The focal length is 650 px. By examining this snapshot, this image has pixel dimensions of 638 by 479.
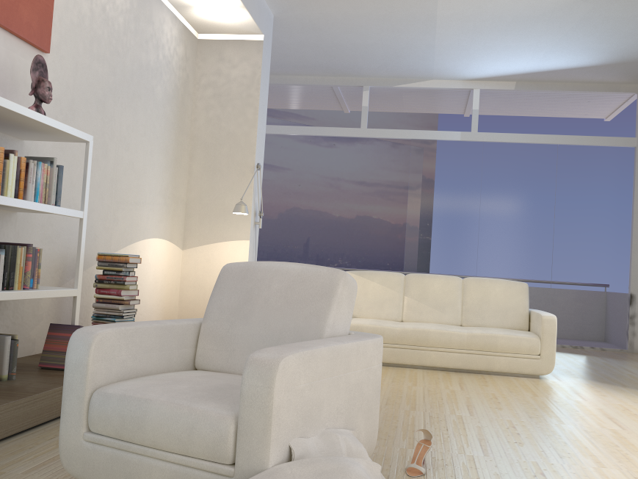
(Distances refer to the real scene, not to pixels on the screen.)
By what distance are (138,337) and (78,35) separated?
2.94 meters

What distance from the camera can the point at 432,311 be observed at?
637 centimetres

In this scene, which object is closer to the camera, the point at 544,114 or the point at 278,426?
the point at 278,426

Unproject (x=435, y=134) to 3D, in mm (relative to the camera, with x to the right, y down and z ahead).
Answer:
(1618, -1458, 9038)

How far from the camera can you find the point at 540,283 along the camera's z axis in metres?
8.73

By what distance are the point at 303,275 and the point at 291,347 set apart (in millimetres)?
617

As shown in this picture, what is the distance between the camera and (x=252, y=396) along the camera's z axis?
1994mm

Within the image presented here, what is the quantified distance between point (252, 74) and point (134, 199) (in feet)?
6.58

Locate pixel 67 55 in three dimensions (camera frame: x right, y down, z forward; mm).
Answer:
(-1716, -1258, 4507)

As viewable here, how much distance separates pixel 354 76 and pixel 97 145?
502cm

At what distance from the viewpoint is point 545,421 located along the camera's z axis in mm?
3938

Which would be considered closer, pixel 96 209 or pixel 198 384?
pixel 198 384

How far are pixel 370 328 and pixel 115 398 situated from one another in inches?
151

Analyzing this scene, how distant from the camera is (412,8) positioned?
670cm

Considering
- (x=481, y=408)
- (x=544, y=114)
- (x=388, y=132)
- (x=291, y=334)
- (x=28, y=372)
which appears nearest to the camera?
(x=291, y=334)

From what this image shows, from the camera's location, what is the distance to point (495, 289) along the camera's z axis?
637 cm

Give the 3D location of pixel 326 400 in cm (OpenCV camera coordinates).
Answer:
(3, 55, 224)

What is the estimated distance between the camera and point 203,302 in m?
6.76

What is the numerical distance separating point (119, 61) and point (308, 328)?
3.55m

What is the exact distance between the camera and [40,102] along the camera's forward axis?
12.4 ft

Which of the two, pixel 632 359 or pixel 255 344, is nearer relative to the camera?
pixel 255 344

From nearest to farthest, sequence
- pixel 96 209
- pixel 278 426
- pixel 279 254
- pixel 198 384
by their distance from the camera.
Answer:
pixel 278 426 < pixel 198 384 < pixel 96 209 < pixel 279 254

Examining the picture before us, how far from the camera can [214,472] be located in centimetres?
205
